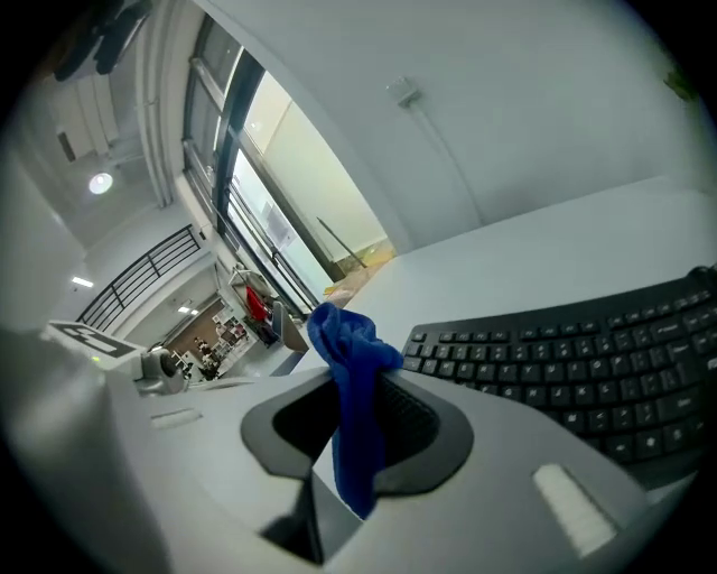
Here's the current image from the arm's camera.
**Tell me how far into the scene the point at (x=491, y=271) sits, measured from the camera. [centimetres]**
Approximately 25.6 centimetres.

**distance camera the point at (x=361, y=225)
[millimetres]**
The point at (x=361, y=225) sits about 1171 millimetres away.

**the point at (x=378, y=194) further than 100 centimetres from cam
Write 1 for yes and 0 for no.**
0

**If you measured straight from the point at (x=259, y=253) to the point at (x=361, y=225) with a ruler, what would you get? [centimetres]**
191.8 centimetres or so.

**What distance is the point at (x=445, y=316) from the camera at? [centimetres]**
About 24.1 centimetres from the camera.

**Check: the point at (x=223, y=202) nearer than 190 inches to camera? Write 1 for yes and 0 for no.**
1

